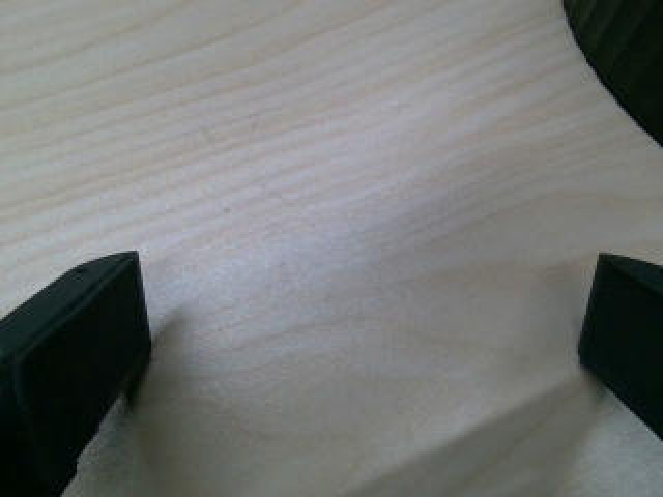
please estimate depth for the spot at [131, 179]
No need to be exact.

11 cm

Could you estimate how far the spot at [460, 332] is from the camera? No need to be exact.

10 cm

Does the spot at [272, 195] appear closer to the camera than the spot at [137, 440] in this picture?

no

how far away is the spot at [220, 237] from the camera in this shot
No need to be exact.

11 cm

